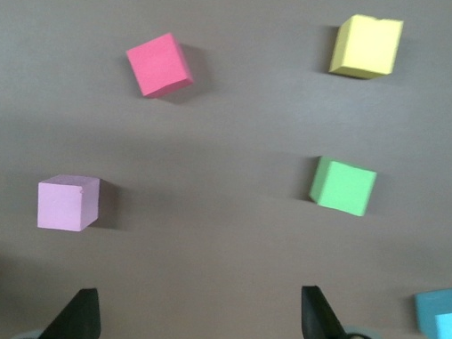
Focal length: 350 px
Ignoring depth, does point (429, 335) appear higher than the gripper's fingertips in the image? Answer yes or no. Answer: No.
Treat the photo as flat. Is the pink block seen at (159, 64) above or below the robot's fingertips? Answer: Above.
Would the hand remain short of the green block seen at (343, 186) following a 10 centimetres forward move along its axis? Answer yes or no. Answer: Yes.
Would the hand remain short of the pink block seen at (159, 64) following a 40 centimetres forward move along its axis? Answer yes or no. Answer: No.
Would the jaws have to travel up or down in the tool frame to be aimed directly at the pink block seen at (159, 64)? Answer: Up.
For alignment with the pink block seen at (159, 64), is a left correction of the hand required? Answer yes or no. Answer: Yes.
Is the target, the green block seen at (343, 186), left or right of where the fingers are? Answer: Right.
